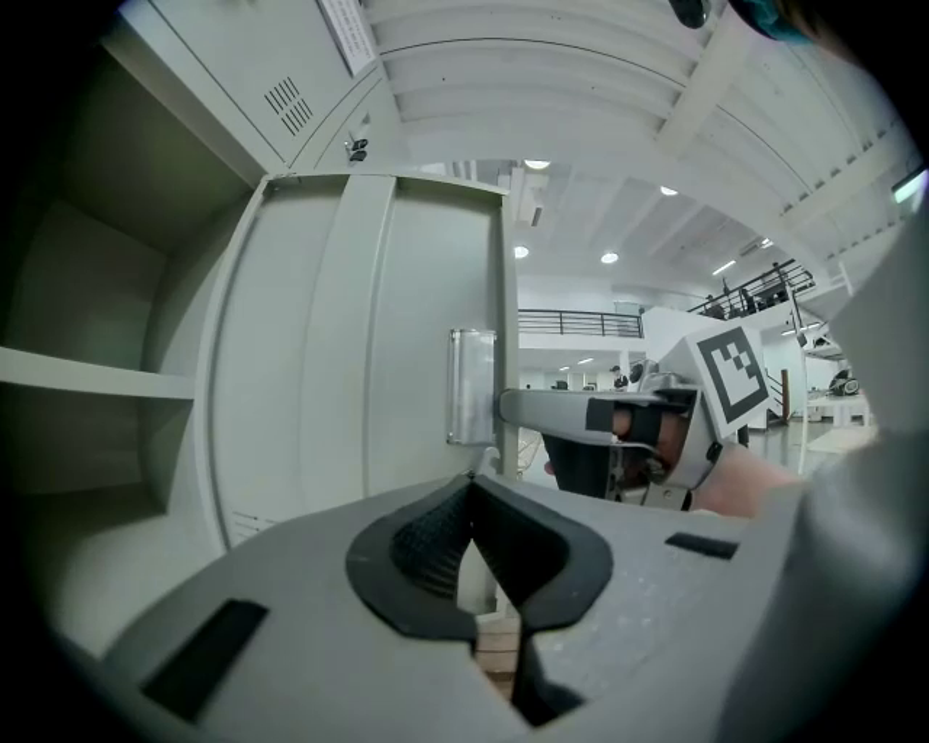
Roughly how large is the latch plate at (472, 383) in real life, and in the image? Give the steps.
Actual size: about 9.7 cm
Edge pixels: (470, 446), (471, 330)
Apparent size = sqrt((471 - 470)^2 + (446 - 330)^2) = 116 px
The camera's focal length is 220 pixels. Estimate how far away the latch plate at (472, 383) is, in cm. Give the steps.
Distance = focal length * actual size / apparent size = 220 * 9.7 / 116 = 18.4 cm
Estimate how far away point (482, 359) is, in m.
0.183
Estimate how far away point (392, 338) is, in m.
0.170
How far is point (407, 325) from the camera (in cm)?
17.5
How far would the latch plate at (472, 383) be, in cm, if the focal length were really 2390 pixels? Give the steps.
Distance = focal length * actual size / apparent size = 2390 * 9.7 / 116 = 199.9 cm
